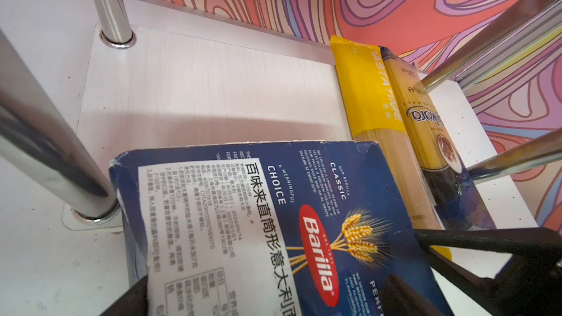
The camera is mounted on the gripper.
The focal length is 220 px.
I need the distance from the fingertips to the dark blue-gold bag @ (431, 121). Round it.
35 centimetres

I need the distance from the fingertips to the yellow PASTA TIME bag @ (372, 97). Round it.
27 centimetres

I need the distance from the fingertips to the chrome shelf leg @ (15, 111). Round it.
11 centimetres

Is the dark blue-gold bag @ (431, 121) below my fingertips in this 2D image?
no

